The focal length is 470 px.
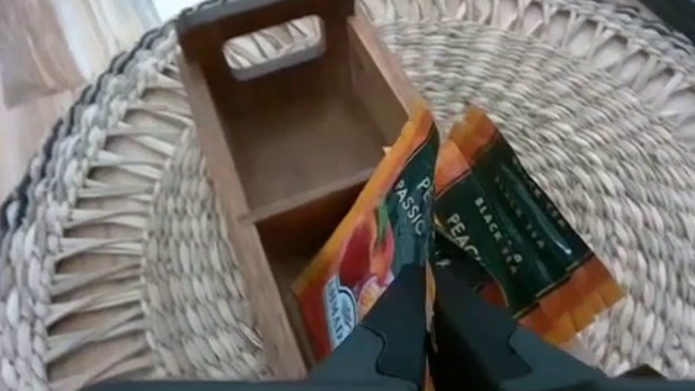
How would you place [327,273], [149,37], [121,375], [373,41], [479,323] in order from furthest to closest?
[149,37], [373,41], [121,375], [327,273], [479,323]

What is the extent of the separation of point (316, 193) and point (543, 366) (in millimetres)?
106

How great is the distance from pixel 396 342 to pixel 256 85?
162 mm

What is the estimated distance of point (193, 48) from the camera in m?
0.189

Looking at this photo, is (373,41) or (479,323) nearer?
(479,323)

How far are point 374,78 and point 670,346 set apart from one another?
6.10 inches

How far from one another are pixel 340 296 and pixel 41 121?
200 mm

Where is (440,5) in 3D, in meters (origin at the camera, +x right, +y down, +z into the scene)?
(0.055, -0.112, 0.277)

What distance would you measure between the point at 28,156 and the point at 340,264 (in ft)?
0.600

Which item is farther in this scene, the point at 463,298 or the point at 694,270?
the point at 694,270

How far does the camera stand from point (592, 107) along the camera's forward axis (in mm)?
234

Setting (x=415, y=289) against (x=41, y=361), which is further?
(x=41, y=361)

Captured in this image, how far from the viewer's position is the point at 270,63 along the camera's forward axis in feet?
0.685

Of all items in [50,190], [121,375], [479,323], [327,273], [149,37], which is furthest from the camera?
[149,37]

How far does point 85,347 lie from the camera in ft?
0.596

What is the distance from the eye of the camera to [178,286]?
0.631ft

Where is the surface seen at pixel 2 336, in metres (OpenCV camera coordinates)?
(-0.128, 0.053, 0.183)

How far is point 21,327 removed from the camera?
0.606 feet

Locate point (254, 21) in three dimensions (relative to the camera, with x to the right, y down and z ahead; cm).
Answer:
(-3.6, -6.9, 19.1)

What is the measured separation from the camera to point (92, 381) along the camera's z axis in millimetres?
174

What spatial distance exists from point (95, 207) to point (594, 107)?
0.243m

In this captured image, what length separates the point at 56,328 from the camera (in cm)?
18.6

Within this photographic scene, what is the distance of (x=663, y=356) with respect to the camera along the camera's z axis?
168mm
